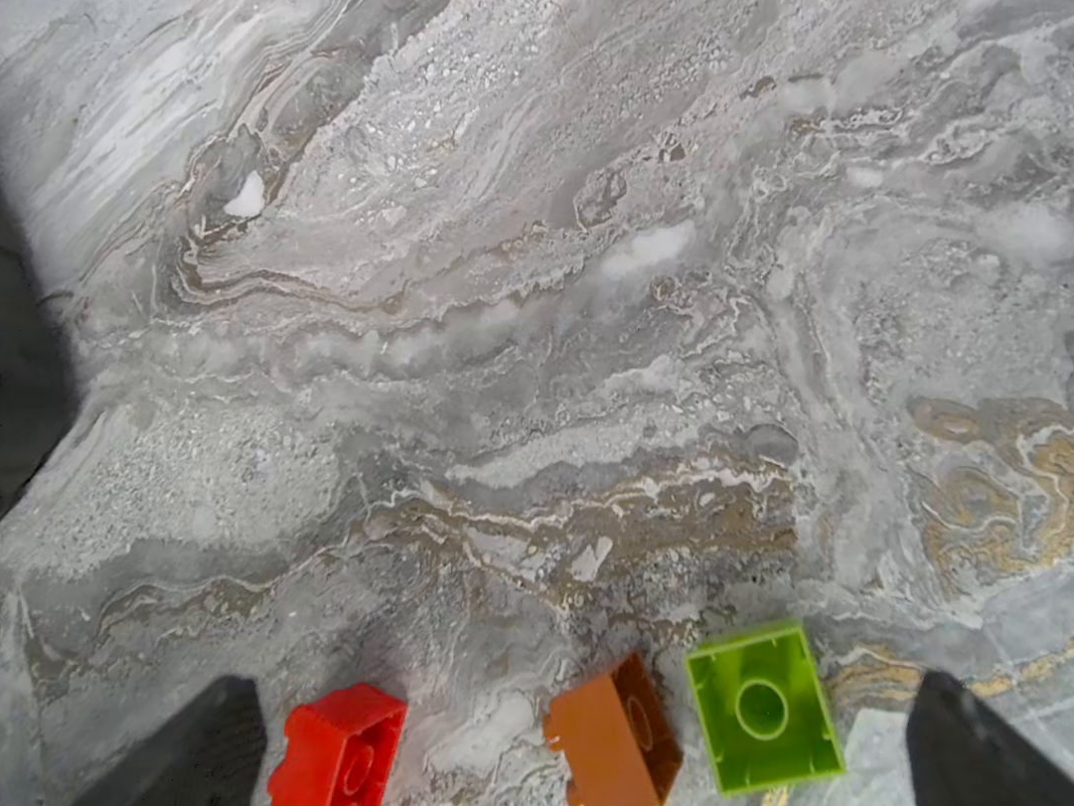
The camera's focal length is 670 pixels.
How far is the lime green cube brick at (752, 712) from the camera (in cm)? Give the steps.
Physical size ≈ 3.2 cm
Edges: (703, 726), (824, 694)
Apparent size = √((824 − 703)² + (726 − 694)²) = 125 px
Distance from the camera = focal length × physical size ÷ apparent size = 670 × 3.2 ÷ 125 = 17.2 cm
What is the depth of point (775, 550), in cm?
19.7
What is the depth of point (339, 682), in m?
0.232
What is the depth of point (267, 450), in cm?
26.2
